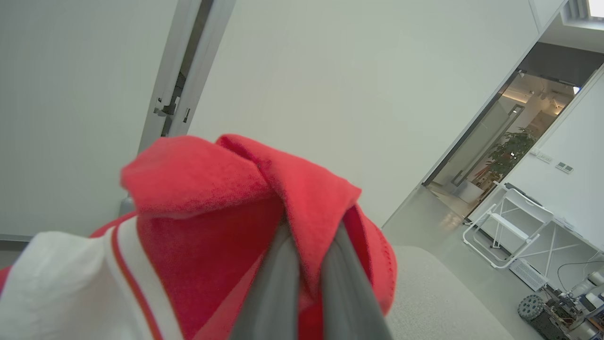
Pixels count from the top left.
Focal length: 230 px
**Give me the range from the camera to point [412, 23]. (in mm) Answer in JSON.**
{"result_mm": 566}

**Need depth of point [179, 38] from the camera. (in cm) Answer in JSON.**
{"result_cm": 41.4}

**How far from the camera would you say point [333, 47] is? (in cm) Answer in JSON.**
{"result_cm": 52.6}

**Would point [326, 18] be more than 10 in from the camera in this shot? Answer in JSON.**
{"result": true}

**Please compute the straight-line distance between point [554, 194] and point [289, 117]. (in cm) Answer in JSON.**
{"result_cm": 345.3}

